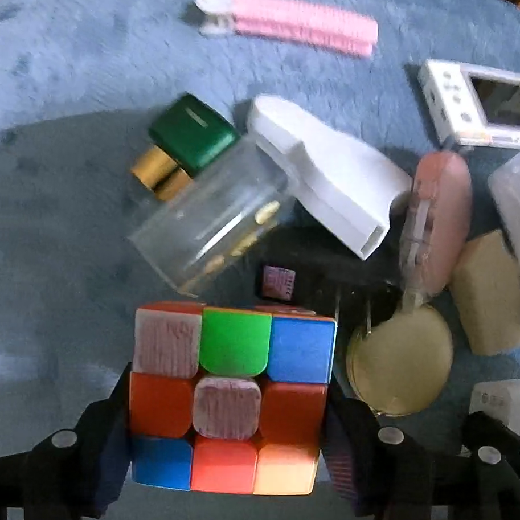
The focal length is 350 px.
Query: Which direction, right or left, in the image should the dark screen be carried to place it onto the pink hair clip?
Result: Left
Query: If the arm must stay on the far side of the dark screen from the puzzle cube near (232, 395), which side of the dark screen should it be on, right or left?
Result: Right
